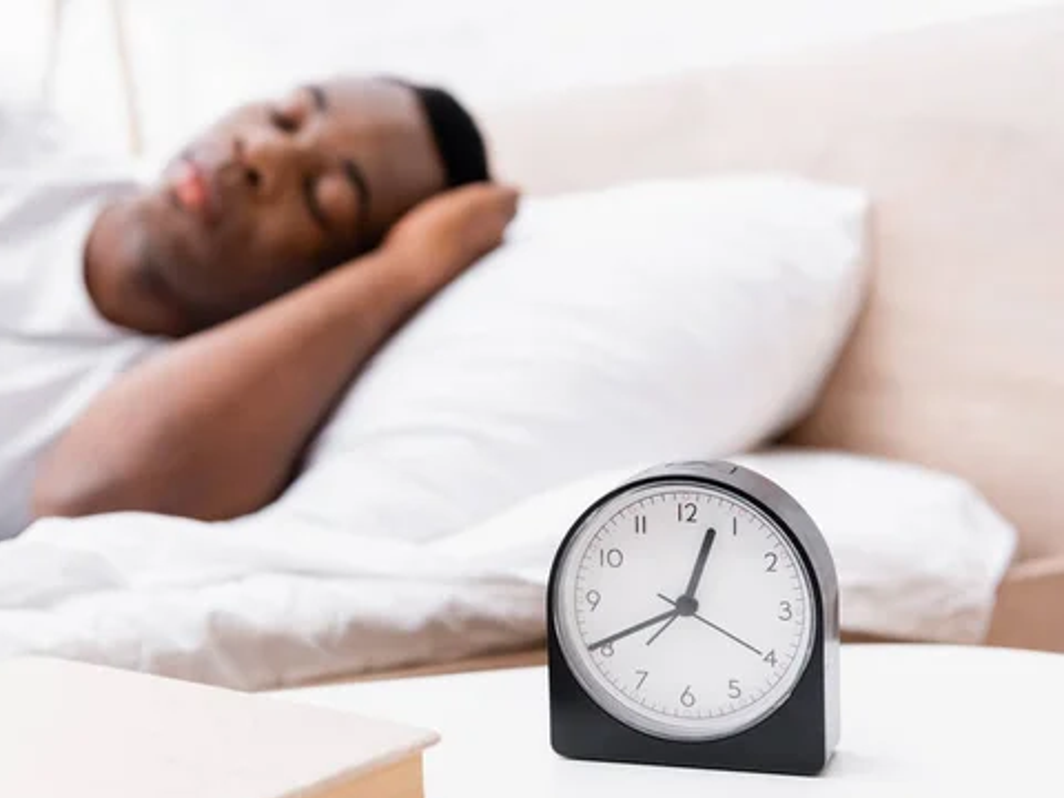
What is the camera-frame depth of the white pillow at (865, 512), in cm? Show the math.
Edge pixels: (444, 541), (991, 618)
Physical size parallel to the image plane ≈ 35.0 cm
Size in pixels = √((991 − 444)² + (618 − 541)²) = 552 px
Focal length ≈ 1550 px
Depth = focal length × physical size / size in pixels = 1550 × 35.0 / 552 = 98.3 cm
